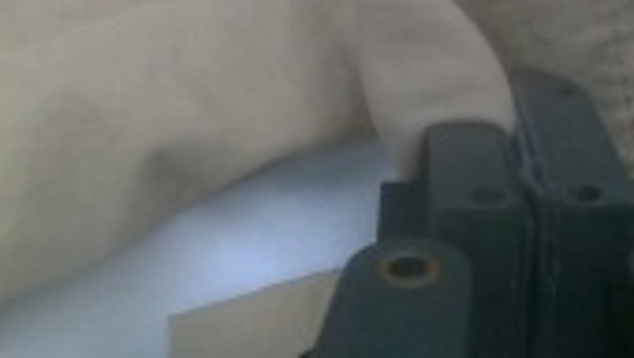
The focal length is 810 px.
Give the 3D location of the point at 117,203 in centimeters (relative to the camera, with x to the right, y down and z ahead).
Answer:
(-2.2, 0.2, 9.7)

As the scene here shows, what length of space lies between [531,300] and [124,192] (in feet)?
0.157

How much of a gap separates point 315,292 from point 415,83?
0.026 m

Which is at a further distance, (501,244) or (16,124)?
(16,124)

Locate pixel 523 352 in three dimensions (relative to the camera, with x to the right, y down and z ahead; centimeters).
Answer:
(2.0, 1.7, 7.8)

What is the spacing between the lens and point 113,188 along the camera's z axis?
0.097m

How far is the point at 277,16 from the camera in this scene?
0.112m

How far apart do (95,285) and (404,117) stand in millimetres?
40

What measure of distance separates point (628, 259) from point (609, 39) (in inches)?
1.29

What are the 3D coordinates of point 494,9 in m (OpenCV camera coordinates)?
(0.022, -0.021, 0.096)

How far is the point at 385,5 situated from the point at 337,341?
0.045 m

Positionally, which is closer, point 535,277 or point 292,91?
point 535,277

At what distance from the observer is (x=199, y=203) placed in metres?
0.101

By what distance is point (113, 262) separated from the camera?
9.8 cm

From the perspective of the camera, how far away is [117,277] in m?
0.097

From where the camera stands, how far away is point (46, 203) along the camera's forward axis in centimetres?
9.6

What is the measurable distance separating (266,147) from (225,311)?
0.020 metres

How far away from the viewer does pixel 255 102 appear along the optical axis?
103mm

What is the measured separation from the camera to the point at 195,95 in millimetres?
101

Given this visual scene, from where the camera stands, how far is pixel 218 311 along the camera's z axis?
0.093m
